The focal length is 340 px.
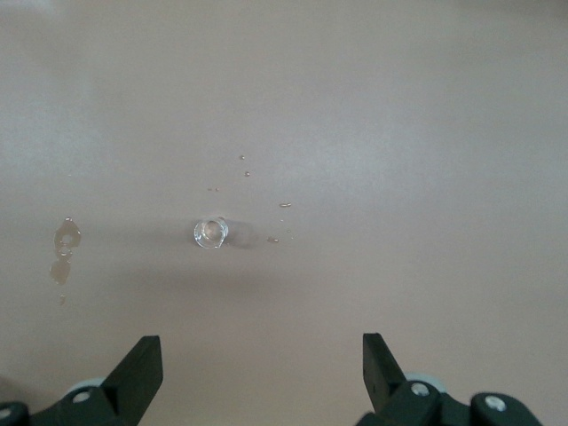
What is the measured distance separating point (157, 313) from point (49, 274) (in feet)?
0.693

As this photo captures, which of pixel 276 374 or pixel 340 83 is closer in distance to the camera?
pixel 340 83

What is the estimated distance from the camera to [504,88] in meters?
0.616

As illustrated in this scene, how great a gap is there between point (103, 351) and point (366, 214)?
0.556m

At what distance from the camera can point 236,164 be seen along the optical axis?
2.029ft

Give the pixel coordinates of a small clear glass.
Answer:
[211, 232]

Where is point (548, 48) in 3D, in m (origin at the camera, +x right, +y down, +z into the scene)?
(0.472, -0.298, 0.612)

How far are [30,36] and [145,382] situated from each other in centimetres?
71.1

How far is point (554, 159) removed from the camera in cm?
62.6

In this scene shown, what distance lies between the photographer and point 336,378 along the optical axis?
0.653 metres

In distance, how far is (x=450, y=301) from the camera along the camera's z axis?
64.5 cm

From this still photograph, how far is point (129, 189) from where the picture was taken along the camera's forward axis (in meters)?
0.618

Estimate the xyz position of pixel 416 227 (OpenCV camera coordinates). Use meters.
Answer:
(0.242, 0.025, 0.633)

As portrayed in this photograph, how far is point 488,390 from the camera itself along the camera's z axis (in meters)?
0.661

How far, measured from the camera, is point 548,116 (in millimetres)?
620

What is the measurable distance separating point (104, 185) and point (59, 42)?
26.0cm
